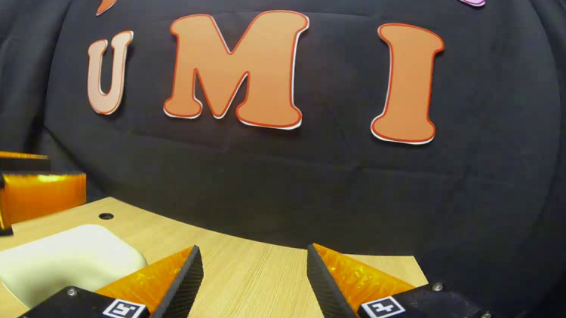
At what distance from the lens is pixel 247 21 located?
18.89 inches

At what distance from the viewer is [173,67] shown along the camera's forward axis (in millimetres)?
534

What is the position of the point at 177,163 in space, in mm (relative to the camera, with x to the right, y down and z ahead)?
(-280, 18, 605)

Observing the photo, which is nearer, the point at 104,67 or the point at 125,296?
the point at 125,296

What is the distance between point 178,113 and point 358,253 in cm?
64.4

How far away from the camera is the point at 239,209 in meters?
0.619

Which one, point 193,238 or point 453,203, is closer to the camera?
point 453,203

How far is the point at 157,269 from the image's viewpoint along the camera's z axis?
0.104 m

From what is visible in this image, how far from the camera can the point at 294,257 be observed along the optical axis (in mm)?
599

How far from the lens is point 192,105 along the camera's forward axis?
21.42 inches

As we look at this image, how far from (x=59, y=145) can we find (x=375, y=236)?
1195mm

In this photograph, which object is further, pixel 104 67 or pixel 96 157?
pixel 96 157

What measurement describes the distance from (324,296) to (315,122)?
44.1 centimetres

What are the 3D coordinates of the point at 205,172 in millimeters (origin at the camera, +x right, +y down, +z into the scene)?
(-197, 43, 598)

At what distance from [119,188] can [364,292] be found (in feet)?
2.710

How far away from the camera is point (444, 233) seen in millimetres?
535

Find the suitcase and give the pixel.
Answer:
(66, 260)

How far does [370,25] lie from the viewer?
17.29 inches
